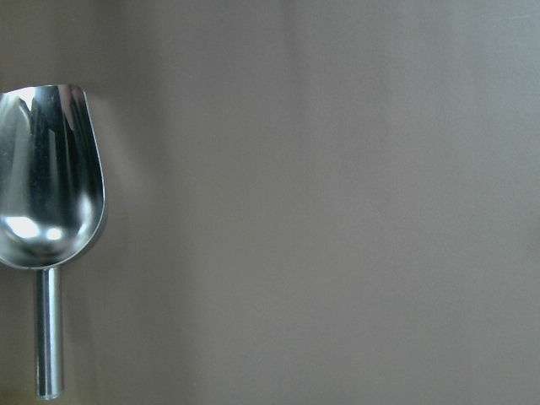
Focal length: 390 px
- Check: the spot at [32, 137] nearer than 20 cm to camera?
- Nope
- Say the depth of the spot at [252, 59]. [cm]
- 32.6 cm
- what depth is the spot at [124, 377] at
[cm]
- 34.2 cm
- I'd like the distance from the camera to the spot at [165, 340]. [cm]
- 34.1 cm
